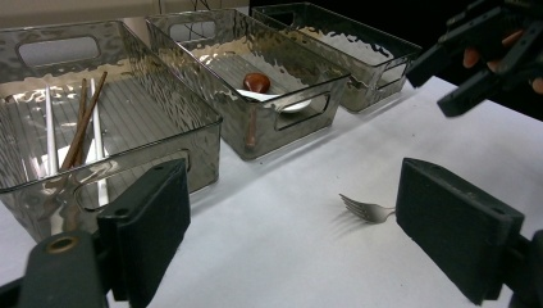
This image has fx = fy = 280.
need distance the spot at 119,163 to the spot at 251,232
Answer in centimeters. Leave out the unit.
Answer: 12.1
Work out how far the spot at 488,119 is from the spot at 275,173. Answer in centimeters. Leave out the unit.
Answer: 40.0
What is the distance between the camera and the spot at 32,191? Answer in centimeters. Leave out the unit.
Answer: 16.7
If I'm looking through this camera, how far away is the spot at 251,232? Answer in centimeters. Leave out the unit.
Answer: 24.6
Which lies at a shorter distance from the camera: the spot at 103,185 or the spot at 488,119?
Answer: spot at 103,185
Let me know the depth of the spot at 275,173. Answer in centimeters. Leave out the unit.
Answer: 30.3
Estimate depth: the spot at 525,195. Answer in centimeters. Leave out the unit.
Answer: 33.4
